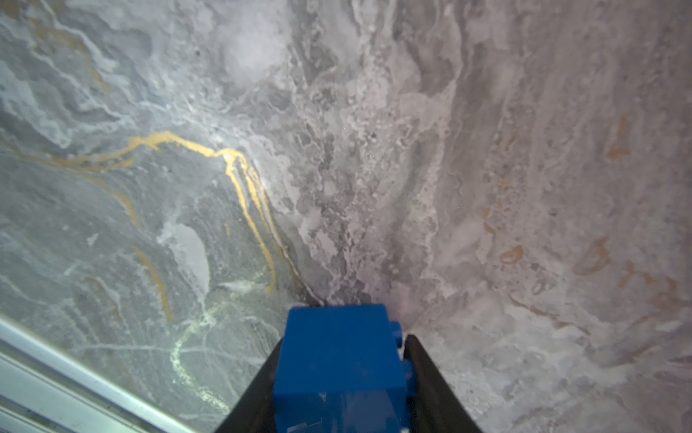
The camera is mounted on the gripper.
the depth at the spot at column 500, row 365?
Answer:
approx. 11 centimetres
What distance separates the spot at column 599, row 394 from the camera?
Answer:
approx. 13 centimetres
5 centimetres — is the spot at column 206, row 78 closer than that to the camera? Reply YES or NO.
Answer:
NO
